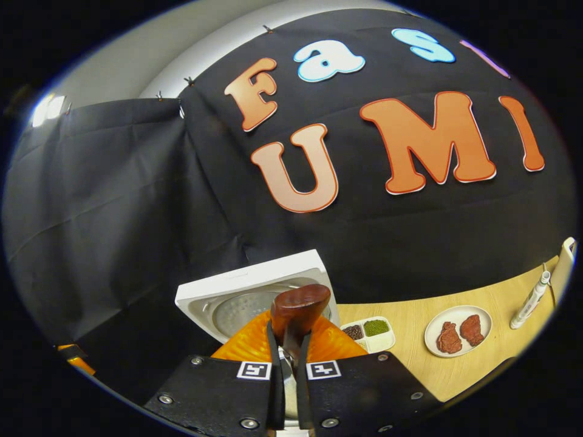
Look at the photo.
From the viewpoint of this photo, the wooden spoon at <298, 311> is 3.8in away.
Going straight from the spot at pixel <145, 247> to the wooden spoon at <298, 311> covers 25.7in.
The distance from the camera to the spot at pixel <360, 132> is 19.4in.
